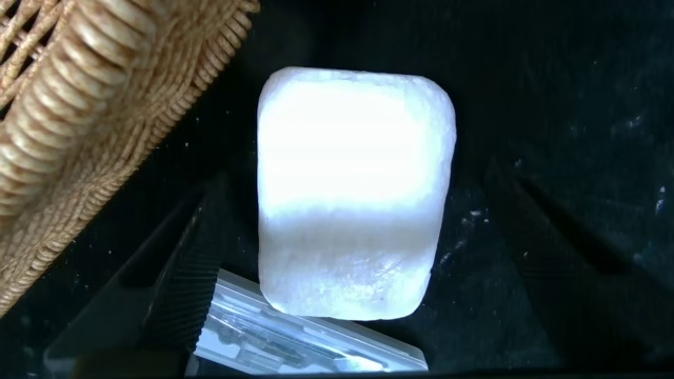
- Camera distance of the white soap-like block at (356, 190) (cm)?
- 10.2 cm
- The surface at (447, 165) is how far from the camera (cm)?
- 10.3 cm
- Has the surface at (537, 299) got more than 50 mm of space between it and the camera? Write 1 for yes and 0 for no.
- 1
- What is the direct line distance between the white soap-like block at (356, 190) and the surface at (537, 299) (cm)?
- 5.8 cm
